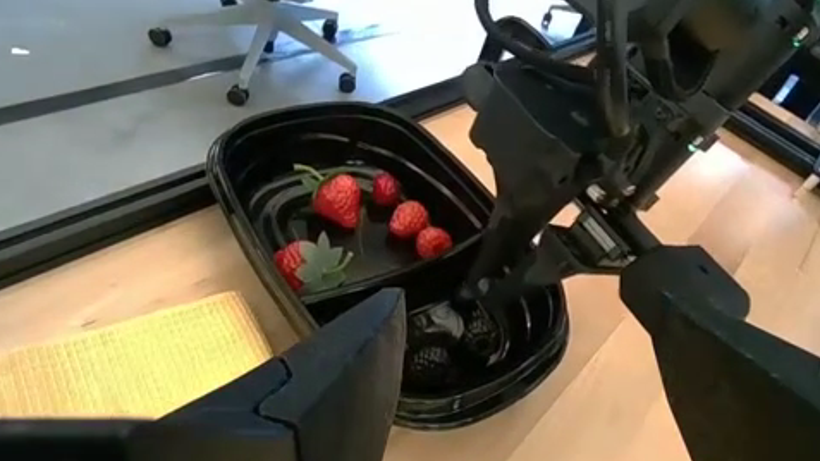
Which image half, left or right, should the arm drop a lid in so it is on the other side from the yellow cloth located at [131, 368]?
Right.
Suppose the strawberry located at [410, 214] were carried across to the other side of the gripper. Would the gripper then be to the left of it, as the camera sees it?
Yes.
